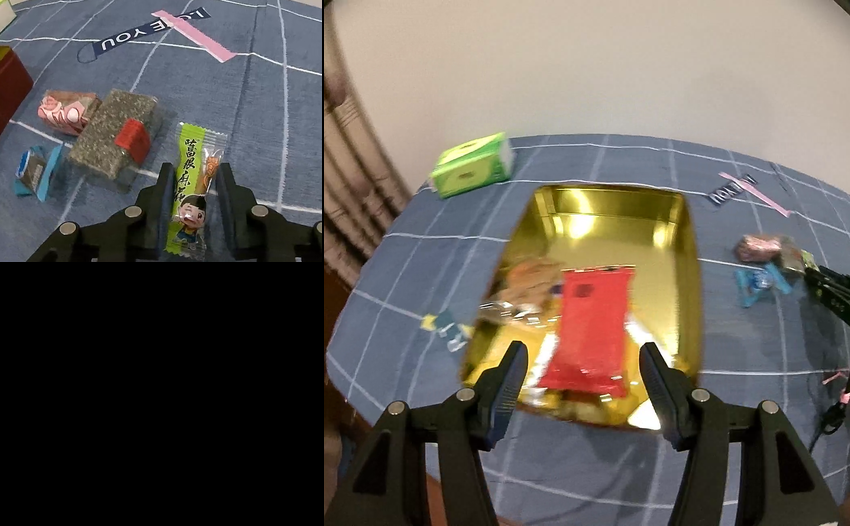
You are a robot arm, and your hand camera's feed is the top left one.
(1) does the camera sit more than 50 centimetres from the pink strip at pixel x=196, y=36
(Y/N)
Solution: N
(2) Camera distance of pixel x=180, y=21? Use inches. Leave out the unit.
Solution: 8.9
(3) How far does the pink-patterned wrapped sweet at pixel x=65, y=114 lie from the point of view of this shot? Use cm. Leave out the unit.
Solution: 13.3
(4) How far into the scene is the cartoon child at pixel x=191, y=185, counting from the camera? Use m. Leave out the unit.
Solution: 0.105
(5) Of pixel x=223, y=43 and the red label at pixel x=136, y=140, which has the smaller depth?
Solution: red label at pixel x=136, y=140
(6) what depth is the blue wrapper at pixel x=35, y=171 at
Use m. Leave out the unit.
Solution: 0.120
